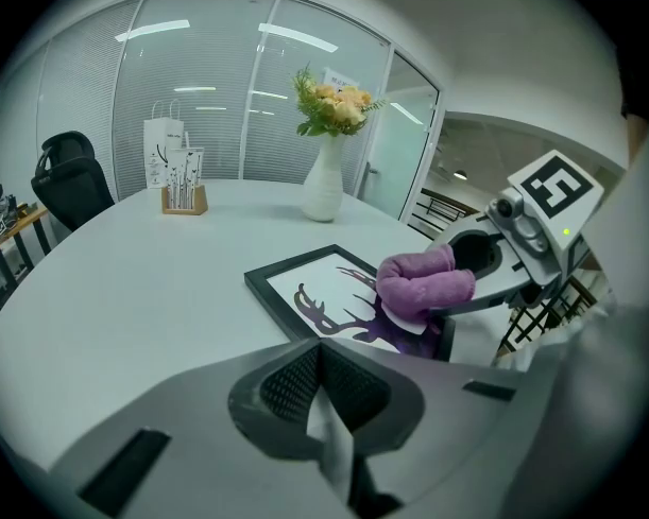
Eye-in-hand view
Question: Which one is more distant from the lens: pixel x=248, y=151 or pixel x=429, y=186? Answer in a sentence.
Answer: Pixel x=429, y=186 is farther.

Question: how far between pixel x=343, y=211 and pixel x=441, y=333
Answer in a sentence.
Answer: My estimate is 444 mm.

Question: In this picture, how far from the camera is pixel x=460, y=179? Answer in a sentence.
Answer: I'd estimate 2744 mm.

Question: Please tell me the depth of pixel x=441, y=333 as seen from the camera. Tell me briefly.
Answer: 147 mm or so.

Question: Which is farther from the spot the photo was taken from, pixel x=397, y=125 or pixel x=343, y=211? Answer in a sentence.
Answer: Pixel x=397, y=125 lies farther out.

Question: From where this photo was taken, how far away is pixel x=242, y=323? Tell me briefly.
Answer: Approximately 122 mm.

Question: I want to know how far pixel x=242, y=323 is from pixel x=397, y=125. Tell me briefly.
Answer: About 2483 mm apart.

